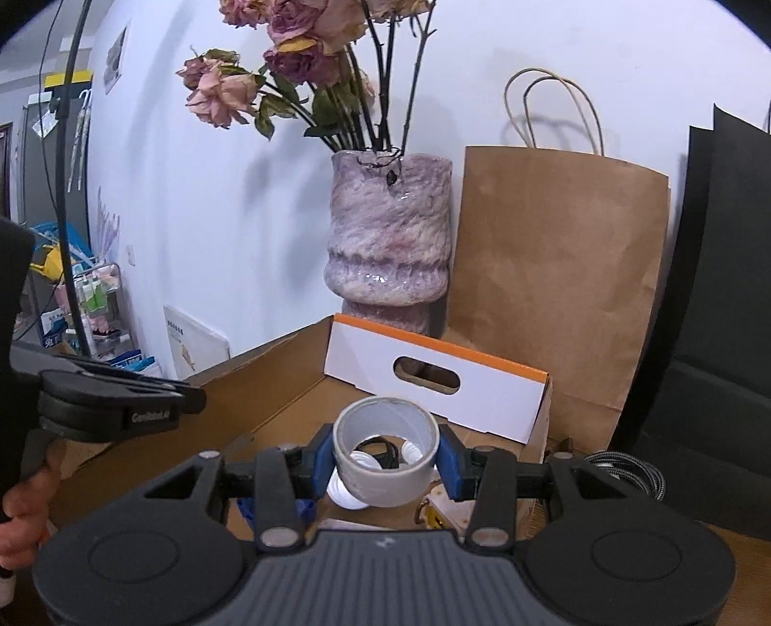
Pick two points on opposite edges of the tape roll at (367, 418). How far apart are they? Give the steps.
Physical size ~ 4.2 cm
Edges: (386, 397), (386, 507)
Apparent size = 507 - 397 = 110 px
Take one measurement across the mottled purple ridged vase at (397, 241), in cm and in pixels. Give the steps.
Physical size ~ 12.4 cm
Edges: (329, 237), (451, 245)
Apparent size = sqrt((451 - 329)**2 + (245 - 237)**2) = 122 px
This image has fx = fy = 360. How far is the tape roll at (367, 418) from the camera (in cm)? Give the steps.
Distance from the camera = focal length * physical size / apparent size = 360 * 4.2 / 110 = 13.7 cm
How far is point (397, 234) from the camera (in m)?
0.319
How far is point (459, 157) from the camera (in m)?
0.368
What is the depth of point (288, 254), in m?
0.593
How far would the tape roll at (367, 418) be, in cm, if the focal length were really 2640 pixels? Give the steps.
Distance from the camera = focal length * physical size / apparent size = 2640 * 4.2 / 110 = 100.8 cm
